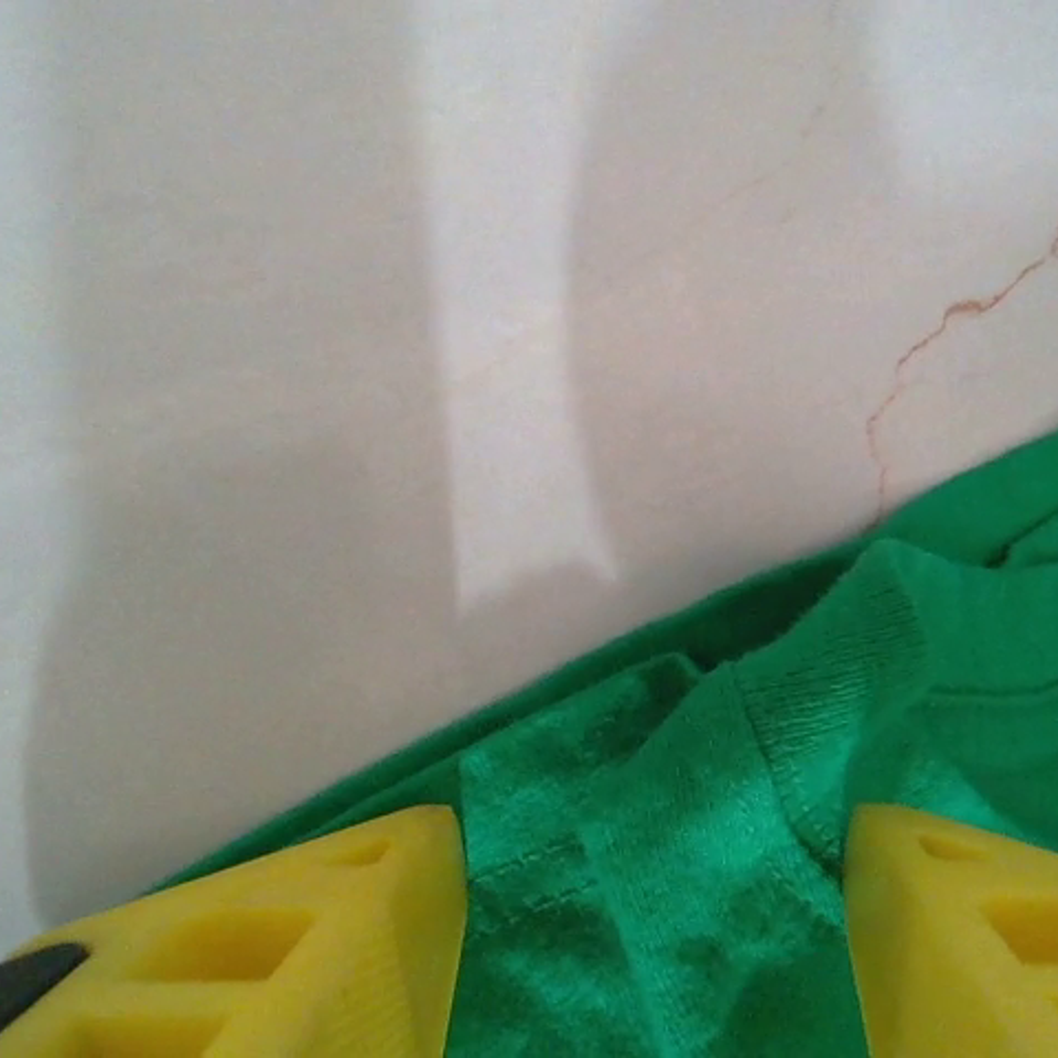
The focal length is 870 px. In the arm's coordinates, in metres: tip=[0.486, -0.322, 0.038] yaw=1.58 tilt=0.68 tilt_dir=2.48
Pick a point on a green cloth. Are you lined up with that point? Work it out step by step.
Green cloth: at (953, 662)
Spot straight below the gripper: (652, 850)
Offset right in the picture ≈ 0.048 m
Offset up in the picture ≈ 0.019 m
Picture right, in the arm's axes = (cos(yaw), sin(yaw)) = (cos(1.58), sin(1.58)) = (-0.009, 1.000)
Picture up, in the arm's axes = (-sin(yaw), cos(yaw)) = (-1.000, -0.009)
Move = offset right · picture right + offset up · picture up = 0.048 · (-0.009, 1.000) + 0.019 · (-1.000, -0.009) = (-0.019, 0.048) m
Goal = tip + move = (0.486, -0.322) + (-0.019, 0.048) = (0.467, -0.274) m
Distance to move = √((-0.019)² + 0.048²) = 0.052 m
Lined up (within 0.02 m)? 0.052 ≥ 0.02, so no
